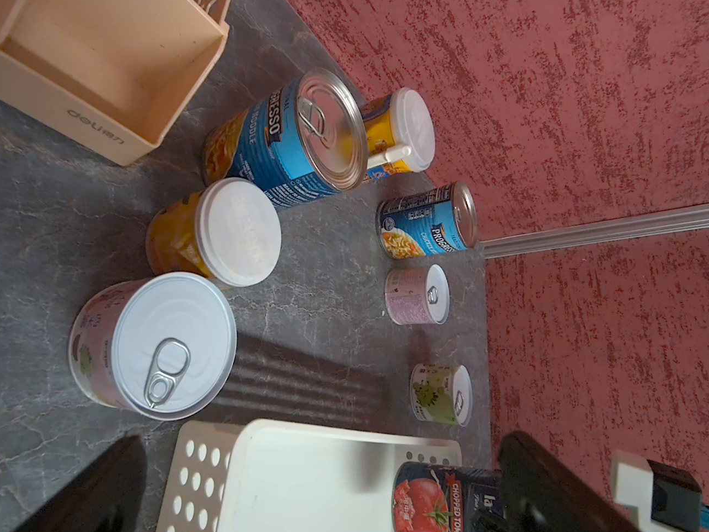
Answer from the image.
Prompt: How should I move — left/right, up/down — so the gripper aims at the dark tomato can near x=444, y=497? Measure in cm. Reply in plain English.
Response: Getting the TCP in line with the dark tomato can near x=444, y=497 takes 11.0cm right and 25.2cm down.

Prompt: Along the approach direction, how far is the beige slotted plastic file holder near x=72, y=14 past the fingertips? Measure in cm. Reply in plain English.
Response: The beige slotted plastic file holder near x=72, y=14 lies ahead of the gripper tips, along the gripper axis, by 19.5cm.

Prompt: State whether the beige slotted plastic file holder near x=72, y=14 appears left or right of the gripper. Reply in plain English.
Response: Aligning the TCP with the beige slotted plastic file holder near x=72, y=14 requires a shift to the left.

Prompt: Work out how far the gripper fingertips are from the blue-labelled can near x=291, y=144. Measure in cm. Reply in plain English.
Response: The blue-labelled can near x=291, y=144 sits 19.2cm from the gripper's fingertips.

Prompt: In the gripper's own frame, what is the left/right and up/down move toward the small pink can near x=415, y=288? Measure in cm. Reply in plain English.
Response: To center the small pink can near x=415, y=288 on the tool axis, the gripper moves 12.3cm right and 18.1cm down.

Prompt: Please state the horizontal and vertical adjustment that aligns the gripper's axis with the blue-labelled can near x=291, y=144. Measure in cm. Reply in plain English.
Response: Aligning the claw with the blue-labelled can near x=291, y=144 in the gripper's own frame takes 2.1cm left and 3.1cm up.

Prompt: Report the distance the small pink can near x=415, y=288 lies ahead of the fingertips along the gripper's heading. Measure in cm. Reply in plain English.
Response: The along-axis distance from the fingertips to the small pink can near x=415, y=288 works out to 34.7cm.

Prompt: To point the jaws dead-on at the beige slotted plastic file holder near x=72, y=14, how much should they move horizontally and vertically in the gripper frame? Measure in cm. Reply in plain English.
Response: In the gripper frame, pointing the fingers straight at the beige slotted plastic file holder near x=72, y=14 calls for a shift of 15.1cm left and 10.3cm up.

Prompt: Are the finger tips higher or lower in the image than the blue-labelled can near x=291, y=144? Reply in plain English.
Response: In the image, the finger tips appear lower than the blue-labelled can near x=291, y=144.

